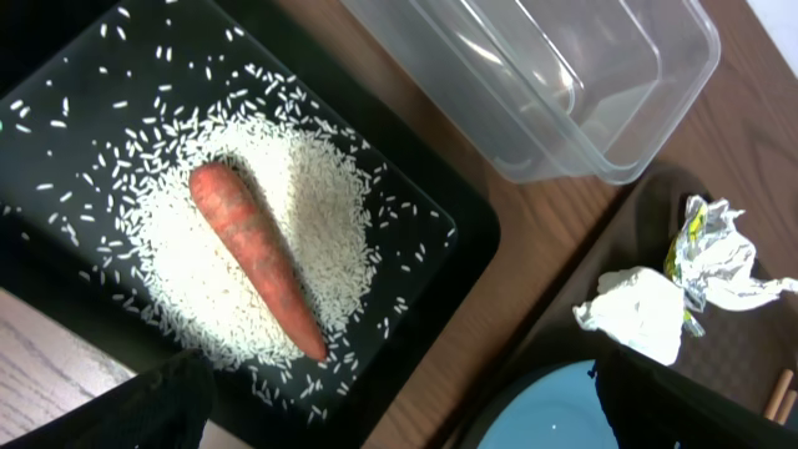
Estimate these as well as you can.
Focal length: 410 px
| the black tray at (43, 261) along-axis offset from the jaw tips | 11 centimetres |
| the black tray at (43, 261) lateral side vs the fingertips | Left |
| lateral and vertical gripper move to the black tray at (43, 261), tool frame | 19 centimetres left / 4 centimetres down |
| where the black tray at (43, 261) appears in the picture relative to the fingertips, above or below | Above |
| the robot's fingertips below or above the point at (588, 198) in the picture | Below |
